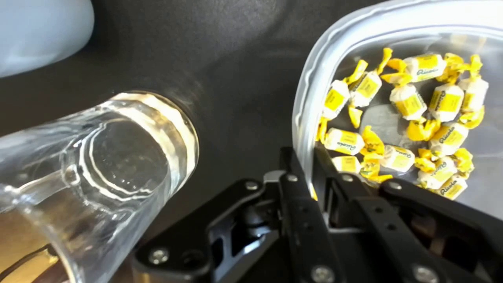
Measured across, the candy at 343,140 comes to 1.6 centimetres.
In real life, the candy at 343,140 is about 2.8 centimetres long.
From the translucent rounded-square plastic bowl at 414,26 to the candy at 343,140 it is 8.3 centimetres.
